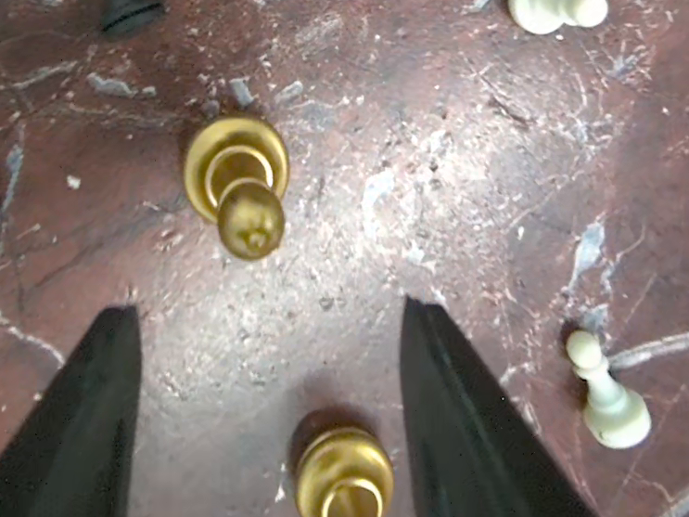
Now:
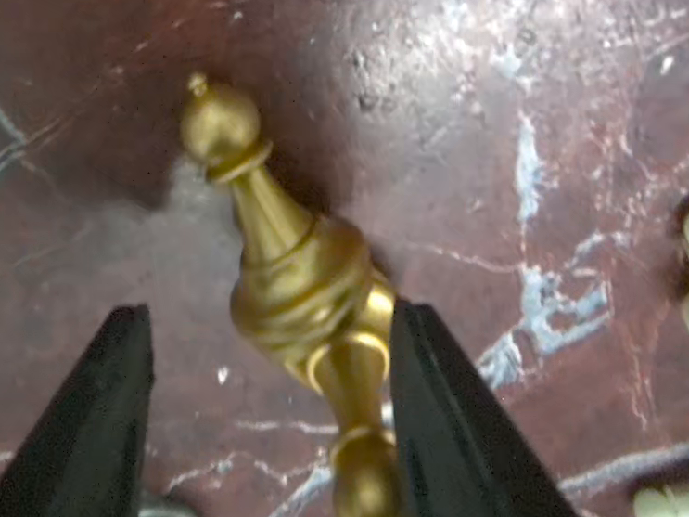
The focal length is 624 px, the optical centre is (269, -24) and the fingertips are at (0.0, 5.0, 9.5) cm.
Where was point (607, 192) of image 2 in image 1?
[508, 333]
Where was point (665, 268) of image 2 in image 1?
[567, 384]
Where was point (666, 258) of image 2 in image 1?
[565, 375]
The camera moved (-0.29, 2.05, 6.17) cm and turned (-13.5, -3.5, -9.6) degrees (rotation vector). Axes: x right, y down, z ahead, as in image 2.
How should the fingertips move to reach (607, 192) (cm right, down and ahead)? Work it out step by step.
Same point in image 1: (508, 333)
Lens distortion: small
Corrected for the turn = (508, 333) rotated by (13.5, 3.5, 9.6) degrees = (479, 198)
Parallax in x = 479 − 607 = -128 px
Pixels from centre = 479 − 269 = 210 px
Depth = (focal length × move right − pixels from centre × move ahead) / parallax = (624 × (-0.29) − 210 × 6.17) / (-128) = (-180.96 − 1295.7) / (-128) = -1476.66 / (-128) = 11.5 cm
Right of the camera ≈ 6.2 cm
Down from the camera ≈ 3.8 cm
Offset = (right, down, depth) − fingertips = (6.2, 3.8, 11.5) − (0.0, 5.0, 9.5) = (6.2, -1.2, 2.0) cm
Between the fingers? no
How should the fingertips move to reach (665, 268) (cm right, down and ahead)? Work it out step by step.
Same point in image 1: (567, 384)
Lens distortion: small
Corrected for the turn = (567, 384) rotated by (13.5, 3.5, 9.6) degrees = (521, 248)
Parallax in x = 521 − 665 = -144 px
Pixels from centre = 521 − 269 = 252 px
Depth = (focal length × move right − pixels from centre × move ahead) / parallax = (624 × (-0.29) − 252 × 6.17) / (-144) = (-180.96 − 1554.84) / (-144) = -1735.8 / (-144) = 12.1 cm
Right of the camera ≈ 7.7 cm
Down from the camera ≈ 5.3 cm
Offset = (right, down, depth) − fingertips = (7.7, 5.3, 12.1) − (0.0, 5.0, 9.5) = (7.7, 0.3, 2.6) cm
Between the fingers? no
